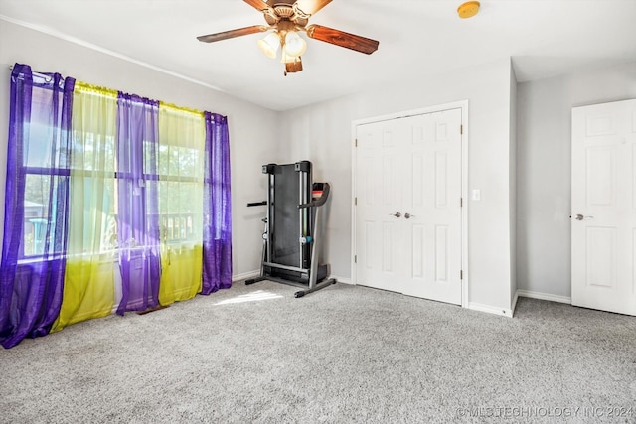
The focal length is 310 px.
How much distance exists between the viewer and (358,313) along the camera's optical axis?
10.2ft

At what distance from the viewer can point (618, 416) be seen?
159 centimetres

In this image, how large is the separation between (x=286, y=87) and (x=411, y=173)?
1851mm

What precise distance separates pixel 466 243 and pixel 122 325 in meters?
3.42

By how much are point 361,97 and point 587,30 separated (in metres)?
2.22

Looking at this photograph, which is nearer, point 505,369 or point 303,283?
point 505,369

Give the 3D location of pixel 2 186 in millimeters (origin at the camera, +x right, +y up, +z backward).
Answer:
(-2437, 200, -2402)

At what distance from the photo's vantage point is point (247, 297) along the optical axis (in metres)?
3.59

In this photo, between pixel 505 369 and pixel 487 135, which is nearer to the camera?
pixel 505 369

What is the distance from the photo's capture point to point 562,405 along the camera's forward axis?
1.68 meters

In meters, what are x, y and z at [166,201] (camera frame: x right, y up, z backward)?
(-1.65, 0.12, -3.40)

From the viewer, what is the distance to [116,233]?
117 inches

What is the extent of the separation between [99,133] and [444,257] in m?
3.67

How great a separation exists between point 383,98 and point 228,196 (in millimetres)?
2305

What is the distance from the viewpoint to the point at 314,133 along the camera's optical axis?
14.7 ft

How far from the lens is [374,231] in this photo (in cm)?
398

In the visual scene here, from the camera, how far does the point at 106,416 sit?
1.60m

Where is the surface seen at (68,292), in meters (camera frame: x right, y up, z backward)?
(-2.17, -0.70, -2.70)

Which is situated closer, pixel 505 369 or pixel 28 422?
pixel 28 422

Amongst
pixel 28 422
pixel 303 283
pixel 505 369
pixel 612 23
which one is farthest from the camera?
pixel 303 283

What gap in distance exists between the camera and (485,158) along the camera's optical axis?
3164 millimetres

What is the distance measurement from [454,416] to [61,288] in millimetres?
3086

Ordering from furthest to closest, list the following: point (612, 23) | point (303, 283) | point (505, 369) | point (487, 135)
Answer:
point (303, 283), point (487, 135), point (612, 23), point (505, 369)
